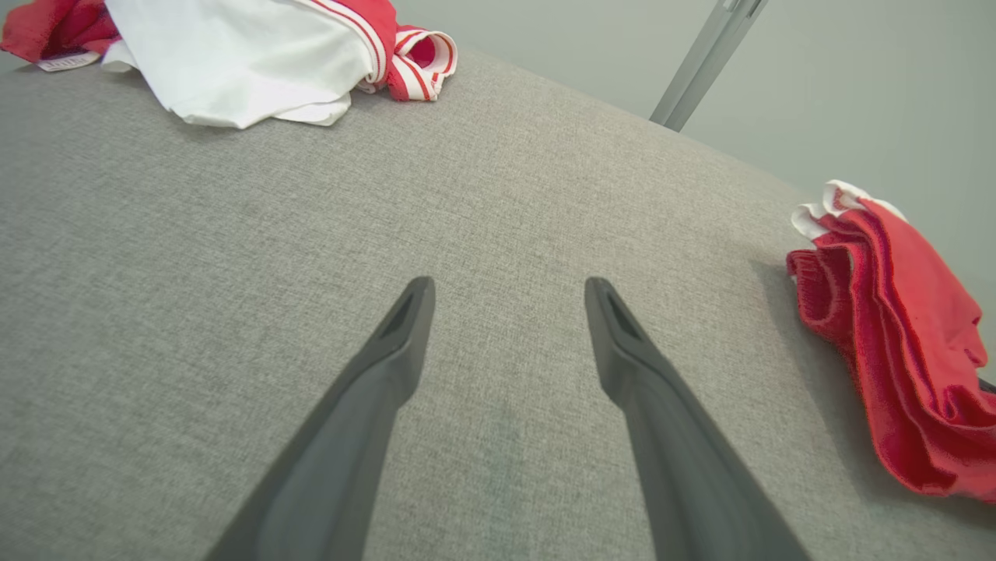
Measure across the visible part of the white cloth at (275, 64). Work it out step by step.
Real span ≈ 14.5 cm
Opposite edges: (103, 64), (372, 64)
Span in the image = 372 - 103 = 269 px
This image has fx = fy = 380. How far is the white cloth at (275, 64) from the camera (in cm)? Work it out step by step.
Depth = focal length × real span / span in the image = 380 × 14.5 / 269 = 20.5 cm
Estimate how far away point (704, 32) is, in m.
0.61
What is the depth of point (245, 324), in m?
0.14
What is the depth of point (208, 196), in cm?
16.4
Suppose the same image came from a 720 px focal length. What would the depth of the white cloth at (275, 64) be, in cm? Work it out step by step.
Depth = focal length × real span / span in the image = 720 × 14.5 / 269 = 38.8 cm
